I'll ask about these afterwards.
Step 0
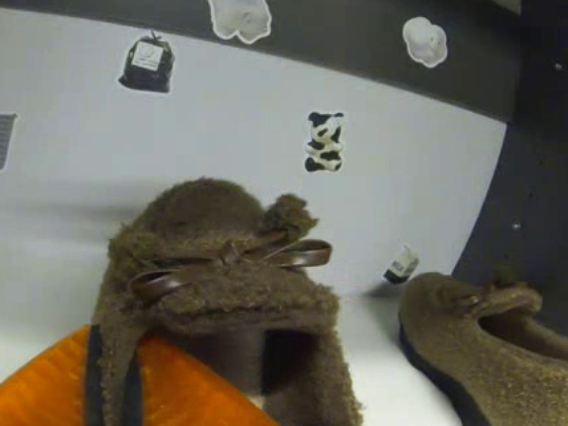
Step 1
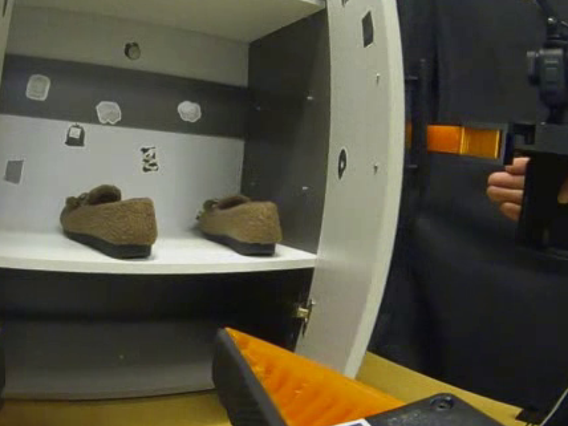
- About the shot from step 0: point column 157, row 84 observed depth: 0.26 m
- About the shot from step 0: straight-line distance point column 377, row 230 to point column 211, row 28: 0.22 m
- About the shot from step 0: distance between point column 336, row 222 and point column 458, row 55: 0.19 m
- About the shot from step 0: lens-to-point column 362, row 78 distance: 0.30 m
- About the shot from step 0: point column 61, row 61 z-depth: 0.23 m
